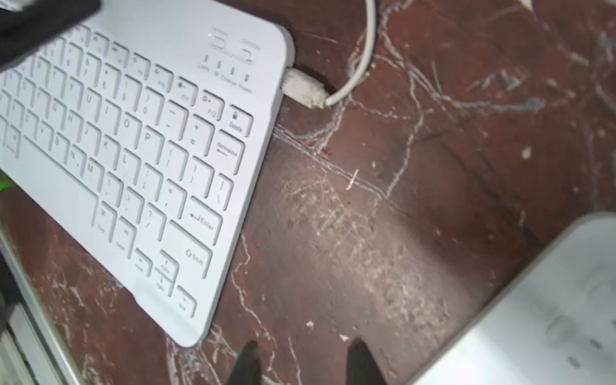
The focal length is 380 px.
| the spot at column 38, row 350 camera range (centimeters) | 27.4 |
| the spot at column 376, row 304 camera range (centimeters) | 15.2 |
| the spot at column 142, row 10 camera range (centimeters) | 18.0 |
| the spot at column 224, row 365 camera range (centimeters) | 19.7 |
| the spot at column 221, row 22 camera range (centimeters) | 15.9 |
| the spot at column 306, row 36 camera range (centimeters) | 14.7 |
